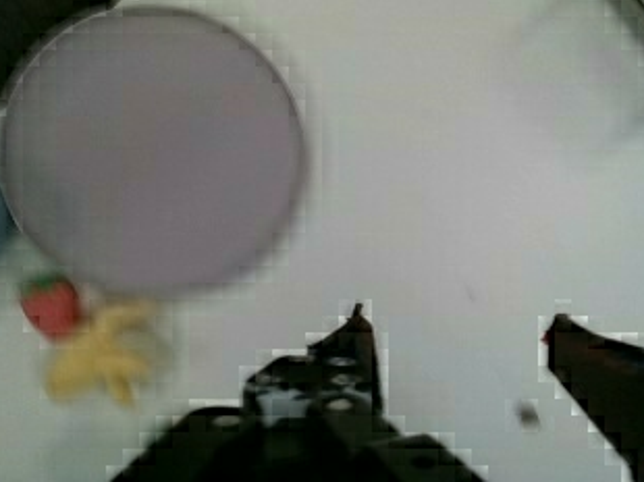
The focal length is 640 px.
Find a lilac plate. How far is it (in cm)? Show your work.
Location: (148, 148)
Endpoints: (0, 135), (306, 166)
Apparent span = sqrt((306 - 0)^2 + (166 - 135)^2) = 308 px
Real span: about 24.6 cm
Distance from the camera = focal length * real span / apparent span = 640 * 24.6 / 308 = 51.1 cm
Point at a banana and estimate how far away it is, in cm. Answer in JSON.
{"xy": [102, 352], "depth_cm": 52.7}
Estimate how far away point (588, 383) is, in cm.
15.8
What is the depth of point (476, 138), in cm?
55.4
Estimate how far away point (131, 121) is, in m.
0.515
